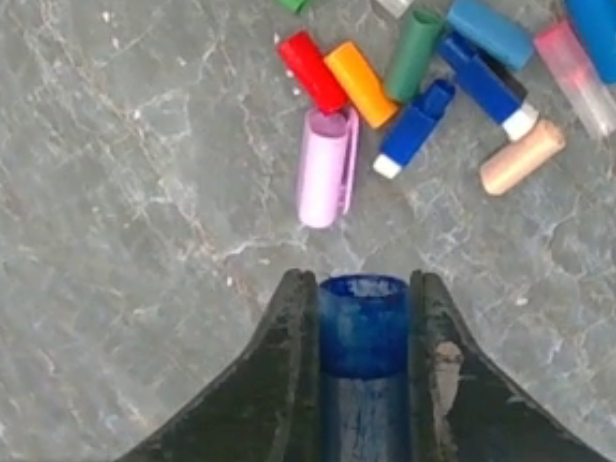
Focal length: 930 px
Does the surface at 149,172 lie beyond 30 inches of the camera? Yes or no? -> no
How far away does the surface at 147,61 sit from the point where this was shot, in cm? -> 36.2 centimetres
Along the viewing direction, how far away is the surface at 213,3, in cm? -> 33.9 centimetres
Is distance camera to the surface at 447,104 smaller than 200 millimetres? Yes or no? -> no
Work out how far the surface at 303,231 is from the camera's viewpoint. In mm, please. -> 373 millimetres
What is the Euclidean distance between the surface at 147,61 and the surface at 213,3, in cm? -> 4.0 centimetres
